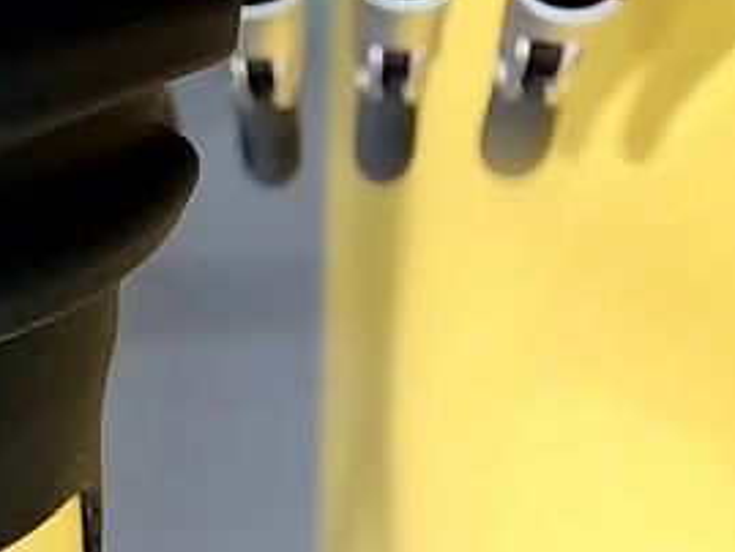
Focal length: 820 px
- Depth reading at the surface at [31, 132] in inches?
- 2.1in
- Depth to the surface at [86, 293], please. I need it in inches.
- 2.5in
- the camera and the surface at [83, 383] less than 5in apart? (Y/N)
- Y
- If I'm looking through this camera, how far away is the surface at [146, 58] in inches?
- 2.3in
- Depth of the surface at [42, 345] from the viewer in inches?
- 2.7in
- Range to the surface at [45, 107] in inches?
- 2.1in
- how far between the surface at [83, 383] and the surface at [86, 293]
I need it in inches.
- 0.6in
